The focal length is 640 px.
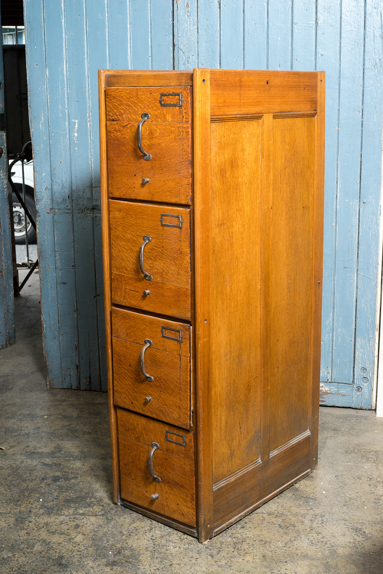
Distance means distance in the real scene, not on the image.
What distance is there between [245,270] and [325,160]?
1.18 meters

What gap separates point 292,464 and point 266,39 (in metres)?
2.16

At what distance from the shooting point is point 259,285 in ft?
8.54

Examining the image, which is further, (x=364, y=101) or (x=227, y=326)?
(x=364, y=101)

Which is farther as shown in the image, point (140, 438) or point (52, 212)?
point (52, 212)

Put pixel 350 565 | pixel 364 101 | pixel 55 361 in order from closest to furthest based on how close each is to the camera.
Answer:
pixel 350 565, pixel 364 101, pixel 55 361

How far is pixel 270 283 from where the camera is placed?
266 cm

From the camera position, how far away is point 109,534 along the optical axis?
2619 mm

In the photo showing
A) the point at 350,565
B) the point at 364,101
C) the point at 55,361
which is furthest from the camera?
the point at 55,361

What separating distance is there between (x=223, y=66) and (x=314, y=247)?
3.92ft

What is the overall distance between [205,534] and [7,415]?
5.46 ft

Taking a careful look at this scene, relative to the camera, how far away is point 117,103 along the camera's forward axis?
7.75 ft

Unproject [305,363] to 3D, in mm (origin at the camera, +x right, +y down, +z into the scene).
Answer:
(525, 353, 2949)

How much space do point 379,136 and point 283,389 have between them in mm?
1469

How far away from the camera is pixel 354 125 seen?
11.1 ft

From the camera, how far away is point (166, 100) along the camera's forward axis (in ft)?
7.29

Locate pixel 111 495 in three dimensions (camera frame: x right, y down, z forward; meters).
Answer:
(-0.36, 0.95, 2.91)

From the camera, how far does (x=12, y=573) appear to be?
7.87ft

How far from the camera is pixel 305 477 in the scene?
304 centimetres

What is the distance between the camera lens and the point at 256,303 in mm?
2611

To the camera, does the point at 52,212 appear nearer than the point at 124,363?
No

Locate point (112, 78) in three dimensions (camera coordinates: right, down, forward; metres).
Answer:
(-0.29, -0.77, 2.37)

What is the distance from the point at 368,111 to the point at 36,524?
2.57 metres
